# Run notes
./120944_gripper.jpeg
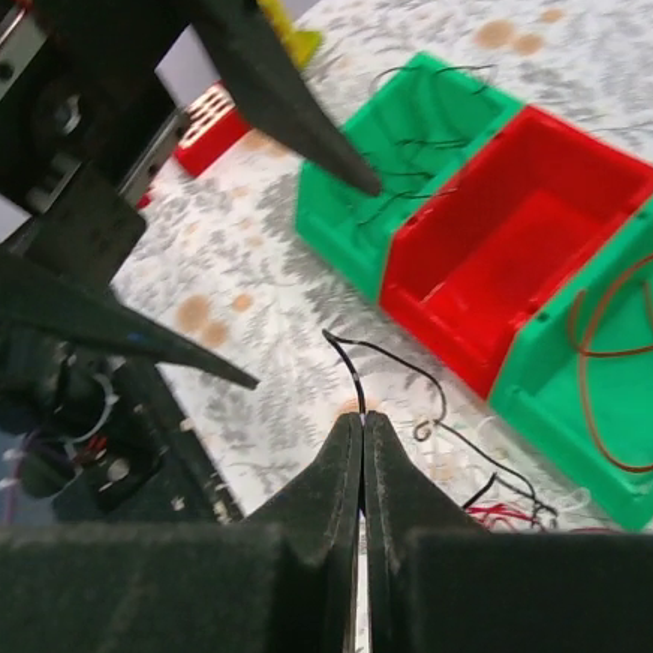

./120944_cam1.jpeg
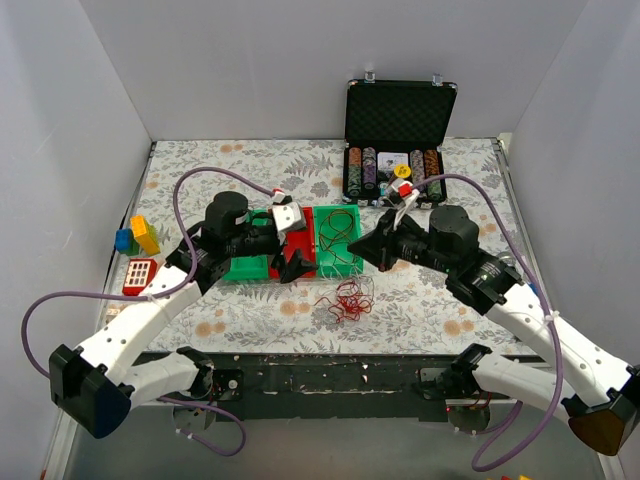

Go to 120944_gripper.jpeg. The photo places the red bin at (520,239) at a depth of 47 centimeters.
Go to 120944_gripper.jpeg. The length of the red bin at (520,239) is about 18 centimeters.
